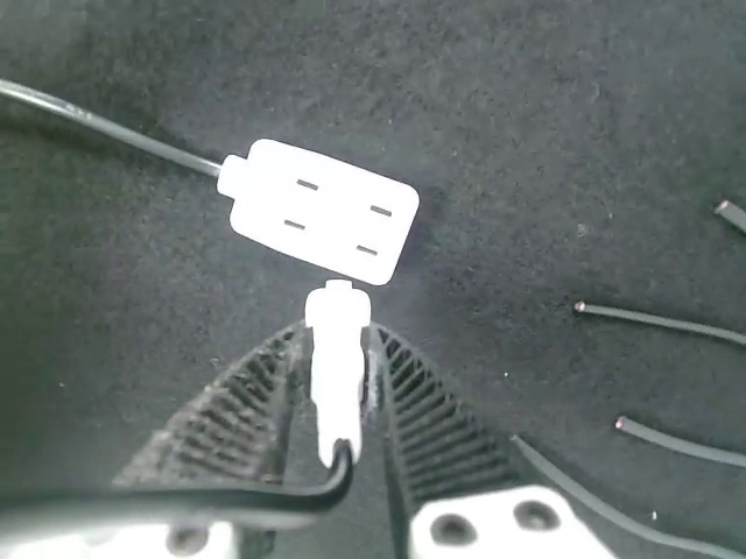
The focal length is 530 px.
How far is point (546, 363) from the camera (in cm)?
17.3
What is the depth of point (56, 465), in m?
0.183
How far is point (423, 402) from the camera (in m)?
0.101
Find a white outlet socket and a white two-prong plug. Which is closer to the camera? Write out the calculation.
White outlet socket: at (323, 211), depth ≈ 15.1 cm
White two-prong plug: at (338, 354), depth ≈ 12.5 cm
Comparison: 12.5 < 15.1
Closer to the camera: white two-prong plug
